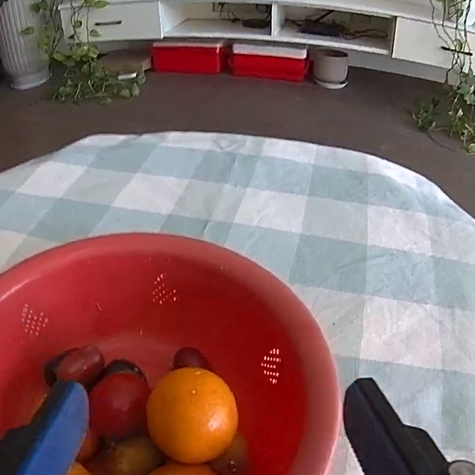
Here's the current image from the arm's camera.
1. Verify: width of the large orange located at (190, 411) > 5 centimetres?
no
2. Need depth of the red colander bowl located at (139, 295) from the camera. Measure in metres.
It's 0.254 metres away.
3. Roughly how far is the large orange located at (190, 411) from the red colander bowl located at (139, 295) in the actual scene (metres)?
About 0.104 metres apart.
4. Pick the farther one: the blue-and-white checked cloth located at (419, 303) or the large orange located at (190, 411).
Farther: the blue-and-white checked cloth
